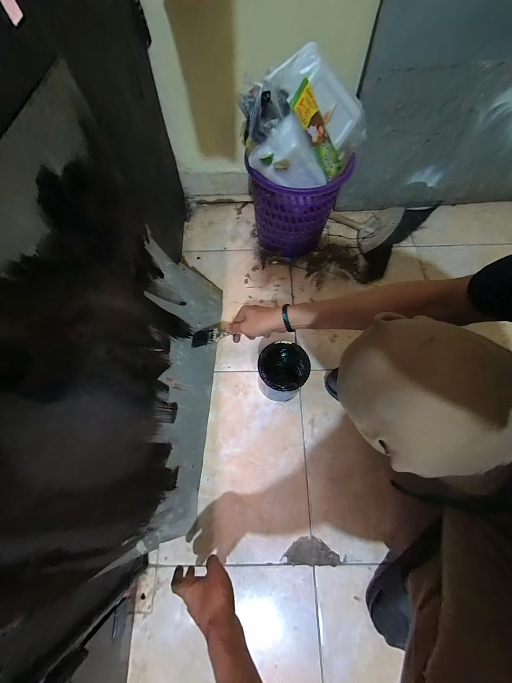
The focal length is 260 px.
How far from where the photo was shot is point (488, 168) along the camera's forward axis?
0.761 m

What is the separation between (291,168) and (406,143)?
0.410 m

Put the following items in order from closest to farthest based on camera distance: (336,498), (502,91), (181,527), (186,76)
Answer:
(181,527)
(336,498)
(502,91)
(186,76)

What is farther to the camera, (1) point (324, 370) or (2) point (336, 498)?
(1) point (324, 370)

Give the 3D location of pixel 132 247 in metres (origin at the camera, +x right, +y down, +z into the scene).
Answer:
(-0.232, -0.176, 0.482)

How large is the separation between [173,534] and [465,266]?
1.022 m

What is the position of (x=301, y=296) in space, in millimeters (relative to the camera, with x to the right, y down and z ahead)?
(133, -132, 747)

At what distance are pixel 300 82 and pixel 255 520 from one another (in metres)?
0.843

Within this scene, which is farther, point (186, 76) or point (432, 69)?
point (186, 76)

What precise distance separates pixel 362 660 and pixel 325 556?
157mm

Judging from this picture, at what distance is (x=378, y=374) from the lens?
0.203 meters

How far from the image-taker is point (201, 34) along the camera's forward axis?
0.611m

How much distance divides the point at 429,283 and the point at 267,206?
422 millimetres

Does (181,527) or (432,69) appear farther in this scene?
(432,69)

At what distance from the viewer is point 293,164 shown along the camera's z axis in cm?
54.2

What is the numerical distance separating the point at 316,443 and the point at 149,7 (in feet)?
3.109

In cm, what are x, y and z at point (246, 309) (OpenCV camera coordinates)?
(-2.0, -6.3, 50.8)

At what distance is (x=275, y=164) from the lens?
0.519 m

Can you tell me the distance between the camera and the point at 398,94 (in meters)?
0.606

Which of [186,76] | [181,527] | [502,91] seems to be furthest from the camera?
[186,76]

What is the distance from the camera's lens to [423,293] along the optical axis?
15.54 inches

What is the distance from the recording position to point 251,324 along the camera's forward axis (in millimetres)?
489

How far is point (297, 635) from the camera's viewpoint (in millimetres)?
467
